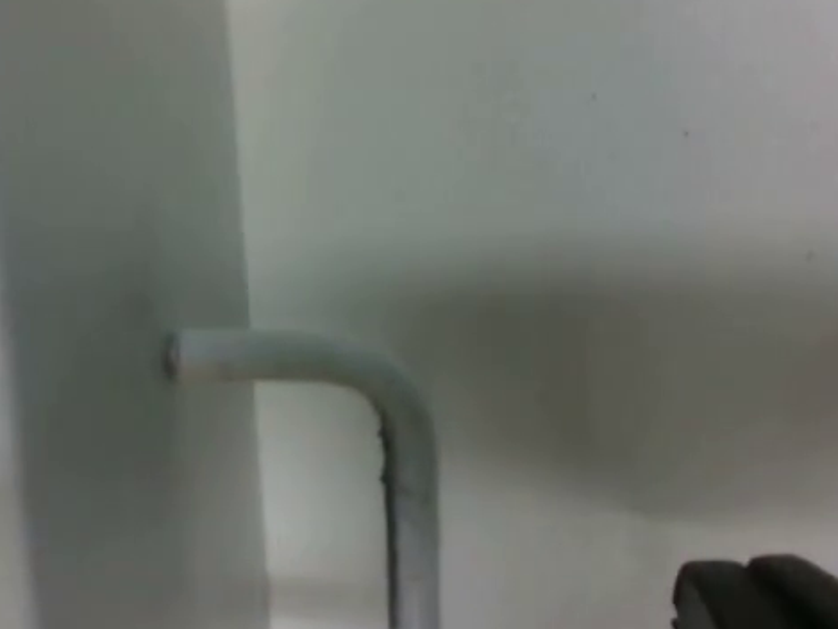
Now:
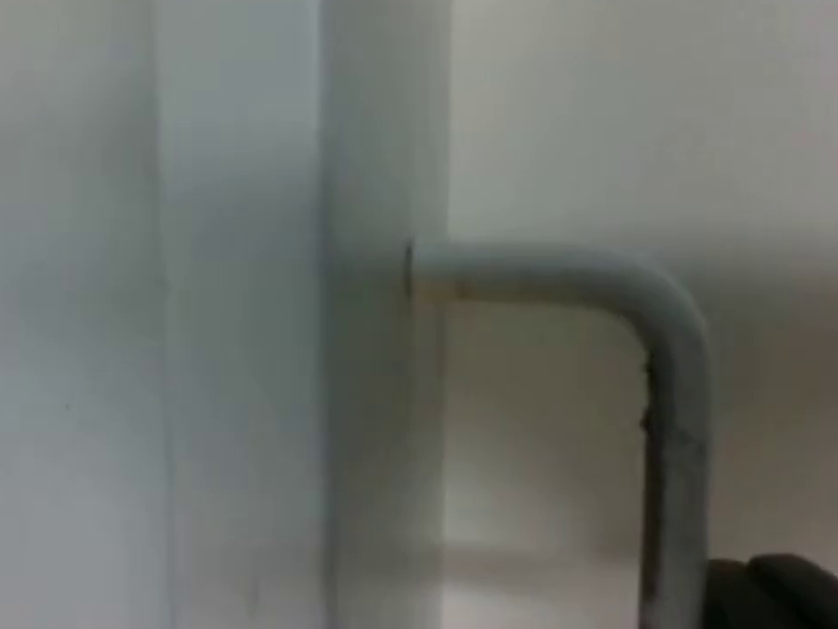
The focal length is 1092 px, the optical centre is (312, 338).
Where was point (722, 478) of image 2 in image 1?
[452, 537]
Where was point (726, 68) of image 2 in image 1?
[425, 189]
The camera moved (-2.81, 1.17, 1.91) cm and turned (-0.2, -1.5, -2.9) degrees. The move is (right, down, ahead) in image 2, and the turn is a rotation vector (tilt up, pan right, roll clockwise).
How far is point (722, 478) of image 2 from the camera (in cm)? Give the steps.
In image 1: (452, 537)
Lens distortion: small
Corrected for the turn = (452, 537) rotated by (0.2, 1.5, 2.9) degrees = (471, 541)
Disparity in x = 471 - 722 = -251 px
Pixels from centre = 471 - 312 = 159 px
Depth = (focal length * move right - pixels from centre * move ahead) / disparity = (1092 * (-2.81) - 159 * 1.91) / (-251) = (-3068.52 - 303.69) / (-251) = -3372.21 / (-251) = 13.4 cm
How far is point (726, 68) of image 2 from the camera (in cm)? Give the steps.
In image 1: (425, 189)
Lens distortion: small
Corrected for the turn = (425, 189) rotated by (0.2, 1.5, 2.9) degrees = (462, 191)
Disparity in x = 462 - 726 = -264 px
Pixels from centre = 462 - 312 = 150 px
Depth = (focal length * move right - pixels from centre * move ahead) / disparity = (1092 * (-2.81) - 150 * 1.91) / (-264) = (-3068.52 - 286.5) / (-264) = -3355.02 / (-264) = 12.7 cm
